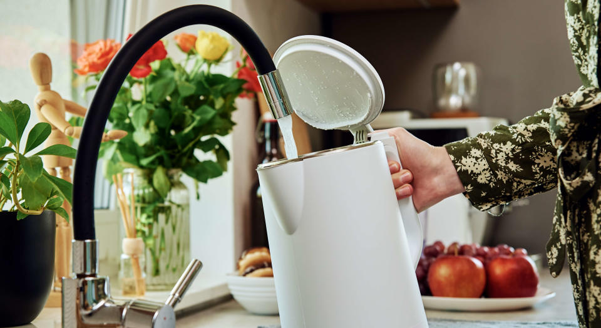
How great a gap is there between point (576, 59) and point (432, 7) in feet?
4.42

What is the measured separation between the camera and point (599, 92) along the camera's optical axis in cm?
61

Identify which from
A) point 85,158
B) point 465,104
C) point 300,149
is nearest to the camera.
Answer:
point 85,158

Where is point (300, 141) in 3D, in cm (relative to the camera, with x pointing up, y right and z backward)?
(6, 0, -160)

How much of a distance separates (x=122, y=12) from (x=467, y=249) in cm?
85

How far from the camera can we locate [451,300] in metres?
1.11

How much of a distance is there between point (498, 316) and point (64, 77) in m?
0.87

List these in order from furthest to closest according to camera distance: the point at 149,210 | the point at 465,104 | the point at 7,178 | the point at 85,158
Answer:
the point at 465,104, the point at 149,210, the point at 7,178, the point at 85,158

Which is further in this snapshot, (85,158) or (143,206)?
(143,206)

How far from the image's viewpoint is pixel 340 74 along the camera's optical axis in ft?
2.31

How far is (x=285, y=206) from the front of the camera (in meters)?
0.60

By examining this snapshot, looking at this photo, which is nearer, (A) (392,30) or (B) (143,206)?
(B) (143,206)

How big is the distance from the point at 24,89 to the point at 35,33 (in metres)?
0.11

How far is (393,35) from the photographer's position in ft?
6.69

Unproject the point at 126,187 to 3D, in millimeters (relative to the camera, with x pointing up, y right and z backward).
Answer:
(-39, -287, -1087)

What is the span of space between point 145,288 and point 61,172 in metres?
0.27

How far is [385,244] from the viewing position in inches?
24.1

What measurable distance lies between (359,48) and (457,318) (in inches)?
47.3

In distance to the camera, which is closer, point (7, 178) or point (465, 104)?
point (7, 178)

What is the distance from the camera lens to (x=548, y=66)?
191cm

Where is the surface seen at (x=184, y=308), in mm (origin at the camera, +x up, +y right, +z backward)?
(-237, -190, -1084)

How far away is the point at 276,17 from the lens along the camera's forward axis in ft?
5.32

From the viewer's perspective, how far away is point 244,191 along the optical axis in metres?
1.41
